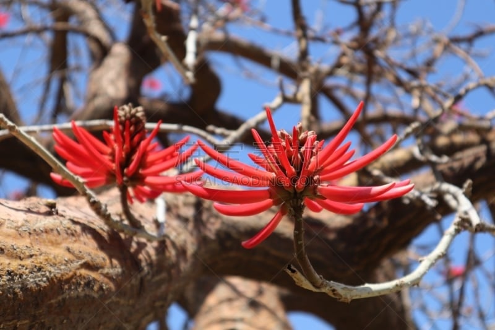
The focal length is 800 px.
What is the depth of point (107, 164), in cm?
56.8
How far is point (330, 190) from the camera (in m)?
0.466
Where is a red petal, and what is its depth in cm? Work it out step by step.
Location: (228, 194)
Edge pixels: (185, 188), (270, 197)
Span in the image = √((270 - 185)² + (197 - 188)²) = 85 px
Physical span ≈ 4.8 cm
Depth = focal length × physical span / span in the image = 800 × 4.8 / 85 = 45.2 cm
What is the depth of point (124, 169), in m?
0.571
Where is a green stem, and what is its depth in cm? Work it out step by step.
Location: (302, 246)
Edge pixels: (292, 204), (315, 286)
Span in the image = √((315 - 292)² + (286 - 204)²) = 85 px
Physical span ≈ 4.9 cm
Depth = focal length × physical span / span in the image = 800 × 4.9 / 85 = 46.1 cm
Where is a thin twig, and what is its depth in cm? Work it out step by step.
Location: (409, 278)
Edge pixels: (305, 288), (477, 217)
Span in the image = √((477 - 305)² + (288 - 217)²) = 186 px
Physical span ≈ 11.4 cm
Depth = focal length × physical span / span in the image = 800 × 11.4 / 186 = 49.0 cm
